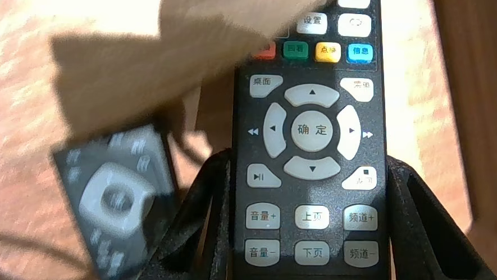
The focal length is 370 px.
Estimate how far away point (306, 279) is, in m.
0.091
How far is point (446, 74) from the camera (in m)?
0.173
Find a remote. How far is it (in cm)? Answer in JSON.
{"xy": [309, 234], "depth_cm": 9.3}
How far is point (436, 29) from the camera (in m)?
0.168
